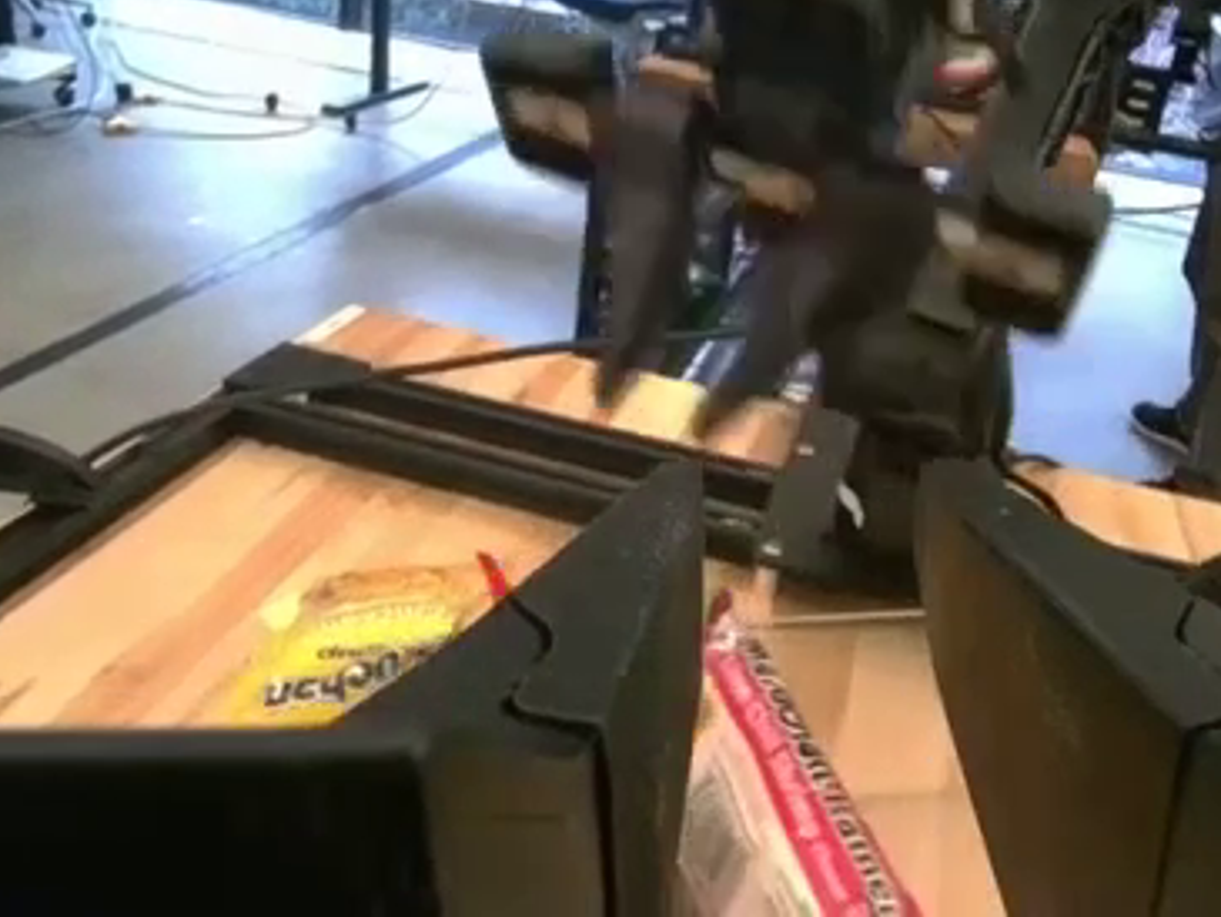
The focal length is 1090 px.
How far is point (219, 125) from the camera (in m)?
4.064
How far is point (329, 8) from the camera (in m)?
4.886
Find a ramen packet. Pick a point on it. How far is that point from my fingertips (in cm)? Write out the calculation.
Where the fingertips would meet: pixel (826, 515), depth ≈ 11.0 cm
Ramen packet: pixel (366, 627), depth ≈ 41.0 cm
Ahead = object depth - fingertip depth = 41.0 - 11.0 = 30.0 cm
Right of the fingertips ≈ -14.6 cm
Down from the fingertips ≈ 9.6 cm
Distance = √(ahead² + right² + down²) = √(30.0² + (-14.6)² + 9.6²) = 34.7 cm
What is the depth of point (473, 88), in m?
4.922
